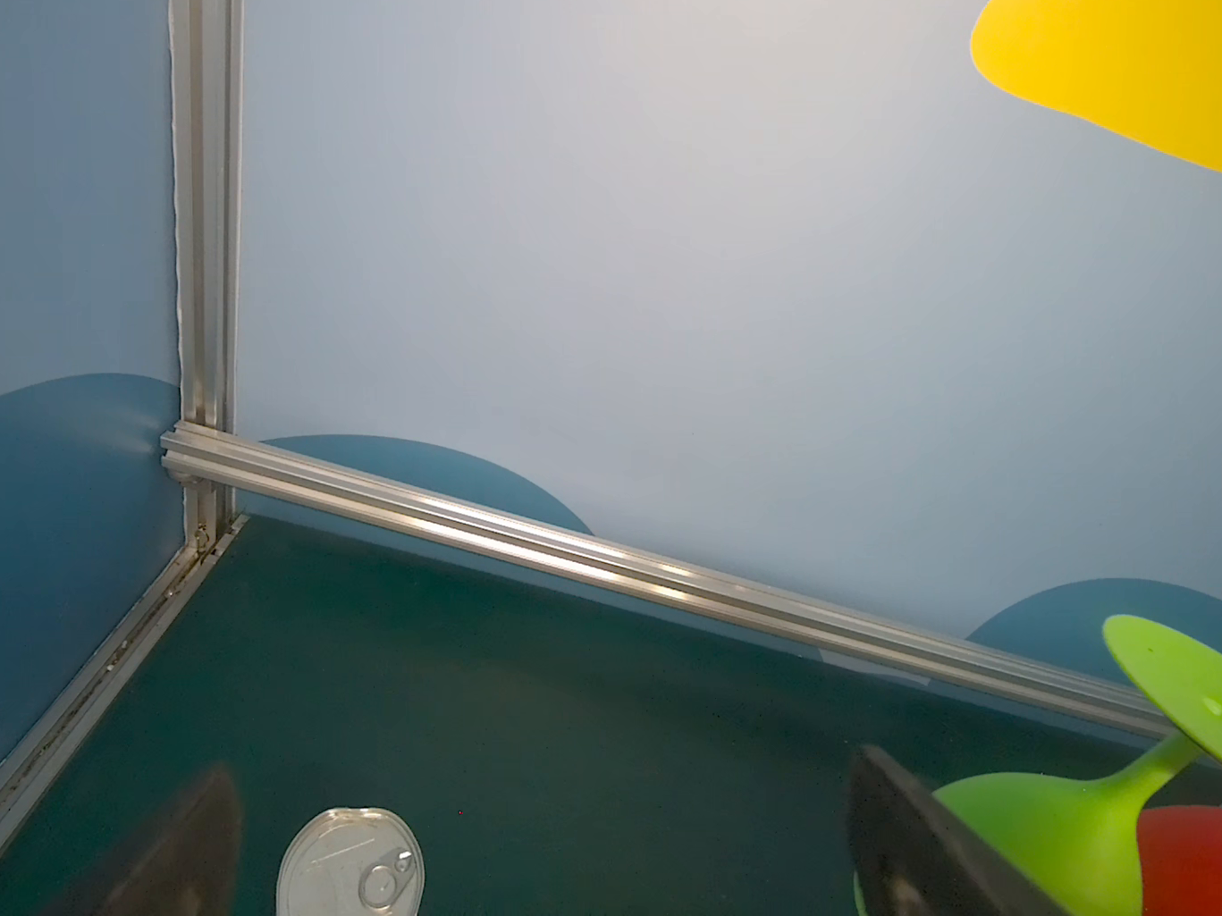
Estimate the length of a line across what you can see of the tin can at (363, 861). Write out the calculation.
Real size ≈ 7.1 cm
Endpoints: (282, 861), (423, 861)
Size in the image = 423 - 282 = 141 px
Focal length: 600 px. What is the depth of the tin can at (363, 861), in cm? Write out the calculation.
Depth = focal length · real size / size in the image = 600 · 7.1 / 141 = 30.2 cm
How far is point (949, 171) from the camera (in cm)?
41.4
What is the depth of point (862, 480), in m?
0.53
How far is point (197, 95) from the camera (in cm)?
40.2
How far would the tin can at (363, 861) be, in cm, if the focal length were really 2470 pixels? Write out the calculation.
Depth = focal length · real size / size in the image = 2470 · 7.1 / 141 = 124.4 cm
